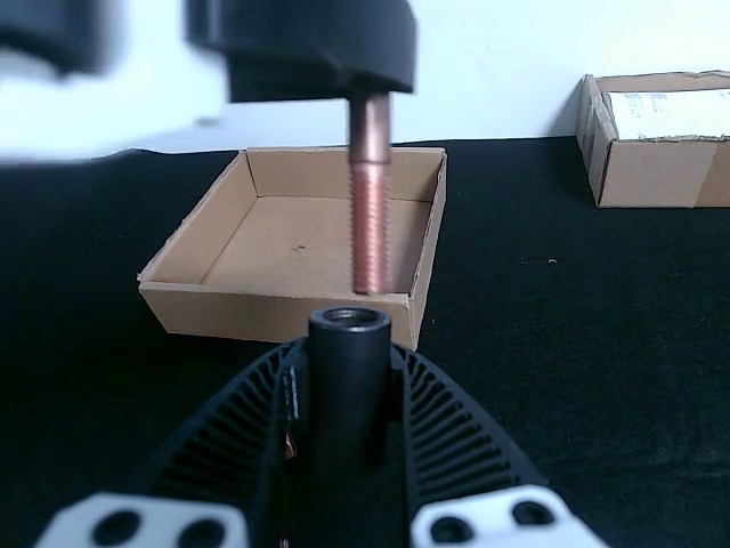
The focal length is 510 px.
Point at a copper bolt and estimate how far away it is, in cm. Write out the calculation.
Position in the image: (368, 109)
Endpoints: (369, 93), (370, 293)
Size in pixels = sqrt((370 - 369)^2 + (293 - 93)^2) = 200 px
True size: about 4.4 cm
Depth = focal length * true size / size in pixels = 510 * 4.4 / 200 = 11.2 cm
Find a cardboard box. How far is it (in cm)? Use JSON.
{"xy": [257, 257], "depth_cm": 35.8}
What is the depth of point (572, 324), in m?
0.286
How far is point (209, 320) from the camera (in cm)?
29.5
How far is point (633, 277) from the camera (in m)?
0.309
